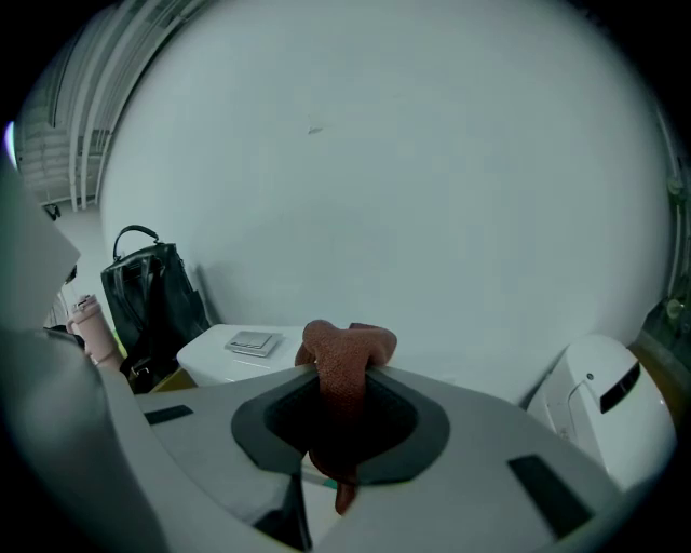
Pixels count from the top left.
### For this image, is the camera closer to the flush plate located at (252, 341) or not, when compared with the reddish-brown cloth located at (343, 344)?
no

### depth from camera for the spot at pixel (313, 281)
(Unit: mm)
It's about 318 mm away.

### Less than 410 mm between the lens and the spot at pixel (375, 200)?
yes

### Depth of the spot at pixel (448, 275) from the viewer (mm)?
Estimated at 255 mm.

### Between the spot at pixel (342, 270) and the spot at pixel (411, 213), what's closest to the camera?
I'd say the spot at pixel (411, 213).

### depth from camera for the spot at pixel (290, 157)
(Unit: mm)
Looks like 254 mm.

